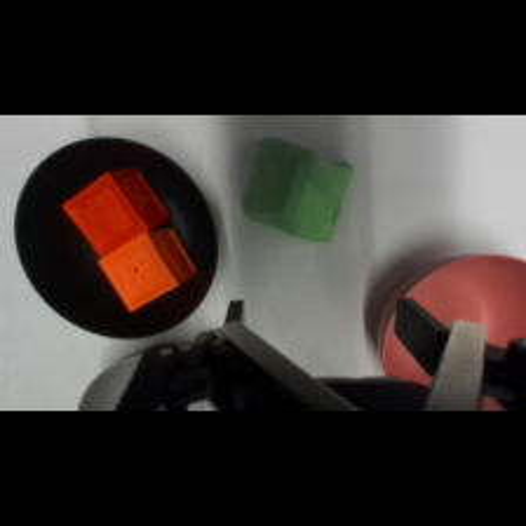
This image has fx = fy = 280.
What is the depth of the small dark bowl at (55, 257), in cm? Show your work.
True size ≈ 17.2 cm
Opposite edges: (116, 139), (116, 336)
Size in the image = 336 − 139 = 197 px
Distance from the camera = focal length × true size ÷ size in the image = 280 × 17.2 ÷ 197 = 24.4 cm
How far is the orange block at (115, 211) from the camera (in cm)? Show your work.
True size ≈ 7.0 cm
Opposite edges: (83, 234), (149, 188)
Size in the image = √((149 − 83)² + (234 − 188)²) = 80 px
Distance from the camera = focal length × true size ÷ size in the image = 280 × 7.0 ÷ 80 = 24.5 cm
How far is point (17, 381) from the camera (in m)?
0.337
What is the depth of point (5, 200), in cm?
29.5
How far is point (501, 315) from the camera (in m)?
0.302
